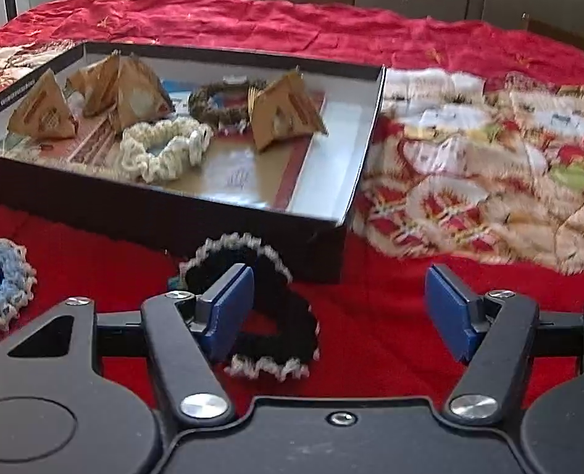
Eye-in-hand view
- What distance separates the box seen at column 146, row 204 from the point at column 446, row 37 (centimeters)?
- Best guess: 47.7 cm.
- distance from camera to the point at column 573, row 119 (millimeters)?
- About 378 mm from the camera.
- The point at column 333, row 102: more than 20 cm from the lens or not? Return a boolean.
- True
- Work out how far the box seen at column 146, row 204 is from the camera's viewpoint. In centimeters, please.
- About 23.5 cm.
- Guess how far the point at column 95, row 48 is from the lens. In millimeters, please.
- 425 mm from the camera.
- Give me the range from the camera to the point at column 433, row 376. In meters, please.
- 0.194 m from the camera.
